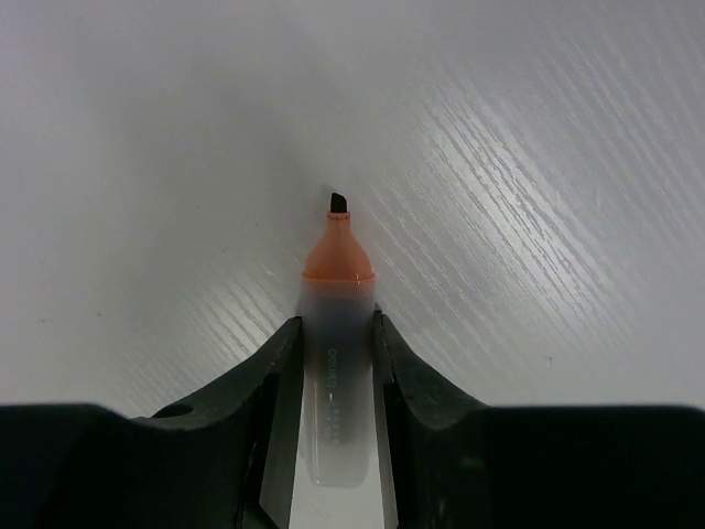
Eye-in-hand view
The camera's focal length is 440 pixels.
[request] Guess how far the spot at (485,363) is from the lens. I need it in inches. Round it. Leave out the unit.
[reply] 6
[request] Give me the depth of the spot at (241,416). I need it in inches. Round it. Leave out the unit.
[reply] 3
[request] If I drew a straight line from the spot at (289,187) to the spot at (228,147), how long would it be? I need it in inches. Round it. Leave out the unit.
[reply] 1
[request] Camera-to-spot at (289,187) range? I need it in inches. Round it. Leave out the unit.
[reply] 6
